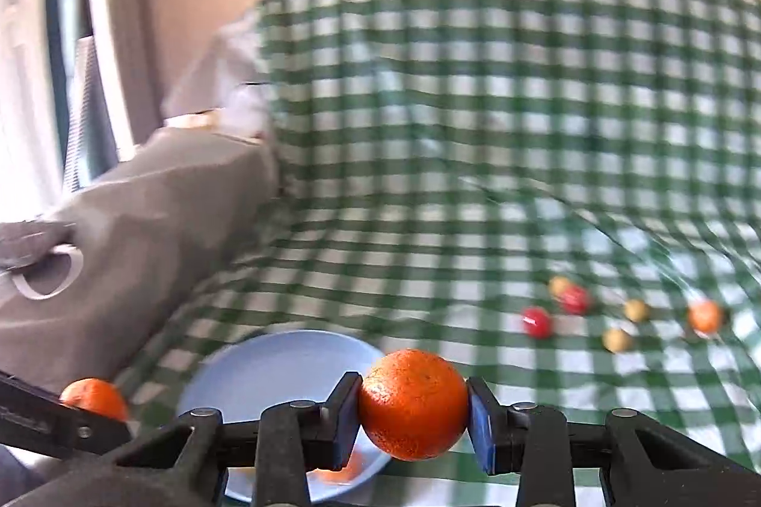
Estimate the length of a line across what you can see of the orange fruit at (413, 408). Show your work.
True size ≈ 3.3 cm
Edge pixels: (413, 349), (413, 460)
Size in the image = 460 - 349 = 111 px
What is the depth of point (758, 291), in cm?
45.2
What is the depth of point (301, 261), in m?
0.599
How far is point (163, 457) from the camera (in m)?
0.073
